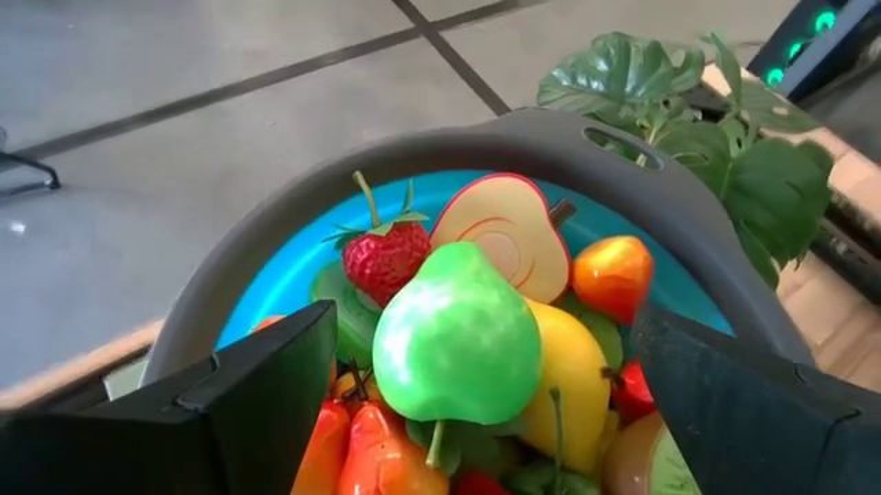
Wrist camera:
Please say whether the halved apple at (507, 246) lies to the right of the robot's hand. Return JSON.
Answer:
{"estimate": true}
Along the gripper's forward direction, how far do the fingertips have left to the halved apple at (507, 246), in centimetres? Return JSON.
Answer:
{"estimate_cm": 6.4}
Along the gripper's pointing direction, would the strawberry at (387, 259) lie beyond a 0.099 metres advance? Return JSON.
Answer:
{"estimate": false}
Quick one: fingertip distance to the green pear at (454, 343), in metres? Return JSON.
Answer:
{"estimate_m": 0.009}
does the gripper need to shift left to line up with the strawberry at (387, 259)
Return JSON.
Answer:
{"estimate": true}
